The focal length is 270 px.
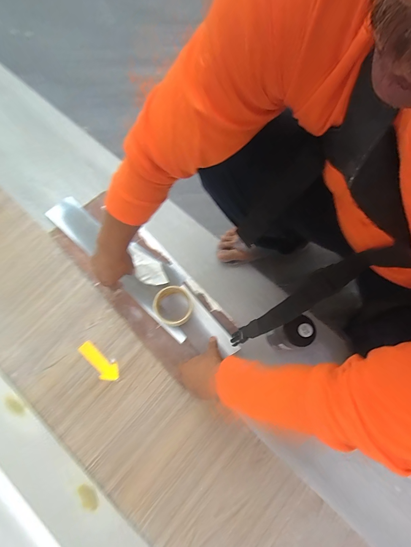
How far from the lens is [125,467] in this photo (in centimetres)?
58.4

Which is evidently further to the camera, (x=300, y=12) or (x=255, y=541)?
(x=255, y=541)

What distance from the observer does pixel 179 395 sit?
2.069 feet

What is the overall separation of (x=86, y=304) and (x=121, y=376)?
8.11 inches

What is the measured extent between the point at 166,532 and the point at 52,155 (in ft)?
3.308

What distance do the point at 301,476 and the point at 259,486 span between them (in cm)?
9.4

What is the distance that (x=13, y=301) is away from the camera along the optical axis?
2.286 feet

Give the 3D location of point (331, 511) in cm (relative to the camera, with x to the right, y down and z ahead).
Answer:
(26.1, 49.3, 55.7)

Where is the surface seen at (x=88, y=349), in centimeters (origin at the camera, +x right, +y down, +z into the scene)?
(-28.8, 18.8, 66.3)

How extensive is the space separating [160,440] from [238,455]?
0.576ft

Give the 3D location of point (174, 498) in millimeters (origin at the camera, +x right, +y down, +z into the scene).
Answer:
(-64, 473, 566)

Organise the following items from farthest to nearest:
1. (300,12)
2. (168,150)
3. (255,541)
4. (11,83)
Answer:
1. (11,83)
2. (255,541)
3. (168,150)
4. (300,12)

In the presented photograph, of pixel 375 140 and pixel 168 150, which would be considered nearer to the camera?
pixel 375 140

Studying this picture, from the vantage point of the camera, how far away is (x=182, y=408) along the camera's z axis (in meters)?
0.623

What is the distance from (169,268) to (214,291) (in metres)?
0.134

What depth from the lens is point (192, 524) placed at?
551 mm

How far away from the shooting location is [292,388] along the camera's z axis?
316 mm

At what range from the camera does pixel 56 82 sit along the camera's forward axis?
94.9cm

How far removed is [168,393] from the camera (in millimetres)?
632

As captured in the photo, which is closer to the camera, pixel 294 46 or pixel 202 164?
pixel 294 46

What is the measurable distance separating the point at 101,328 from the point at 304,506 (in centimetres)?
59.7

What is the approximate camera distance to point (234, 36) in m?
0.218

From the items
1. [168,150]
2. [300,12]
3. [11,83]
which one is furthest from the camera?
[11,83]
